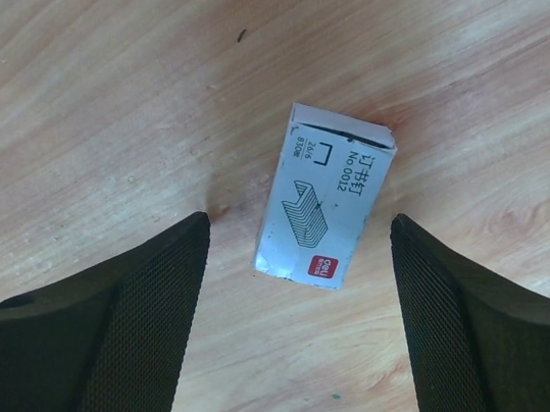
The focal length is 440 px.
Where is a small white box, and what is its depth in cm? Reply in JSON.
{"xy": [326, 198], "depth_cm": 13.0}
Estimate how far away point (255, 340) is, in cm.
18.2
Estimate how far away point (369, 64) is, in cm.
12.8
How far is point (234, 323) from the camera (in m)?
0.18
